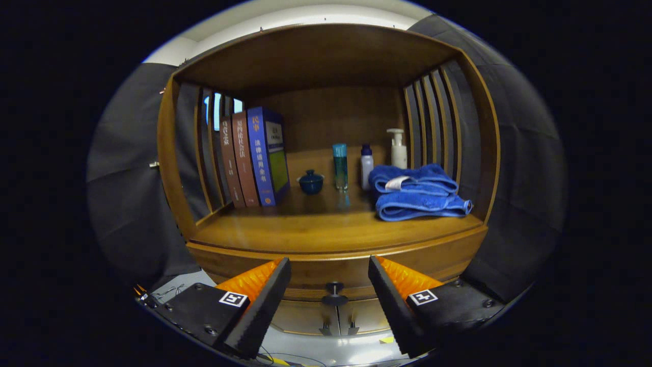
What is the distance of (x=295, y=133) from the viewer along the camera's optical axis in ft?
1.617

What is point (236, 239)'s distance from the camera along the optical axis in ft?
0.763

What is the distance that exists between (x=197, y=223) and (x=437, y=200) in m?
0.444

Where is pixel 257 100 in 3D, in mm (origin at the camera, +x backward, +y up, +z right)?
(-450, 352, -245)

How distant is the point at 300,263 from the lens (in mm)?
190

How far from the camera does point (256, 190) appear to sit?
1.232 feet

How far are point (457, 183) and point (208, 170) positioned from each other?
539 mm

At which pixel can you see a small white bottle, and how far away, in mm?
(367,165), 416 mm

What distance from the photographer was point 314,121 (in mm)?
480

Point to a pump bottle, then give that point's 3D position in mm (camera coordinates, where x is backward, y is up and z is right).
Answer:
(398, 148), at (-413, 131, 186)

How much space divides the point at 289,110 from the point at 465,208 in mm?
552

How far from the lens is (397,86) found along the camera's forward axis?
0.418 metres

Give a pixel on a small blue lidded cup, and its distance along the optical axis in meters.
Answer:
(311, 182), 0.413 meters

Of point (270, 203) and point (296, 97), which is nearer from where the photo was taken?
point (270, 203)

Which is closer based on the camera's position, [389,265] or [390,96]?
[389,265]

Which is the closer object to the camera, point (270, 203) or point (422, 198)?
point (422, 198)

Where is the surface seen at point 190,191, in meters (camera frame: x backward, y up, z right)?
(-0.844, -0.009, -0.949)

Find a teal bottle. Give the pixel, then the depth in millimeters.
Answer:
(340,165), 429 millimeters

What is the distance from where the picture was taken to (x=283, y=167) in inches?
18.91

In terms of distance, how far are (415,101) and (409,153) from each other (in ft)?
0.638

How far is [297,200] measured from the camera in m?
0.407

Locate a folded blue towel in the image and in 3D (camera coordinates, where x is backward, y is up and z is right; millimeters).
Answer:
[417, 188], at (-251, 4, 145)
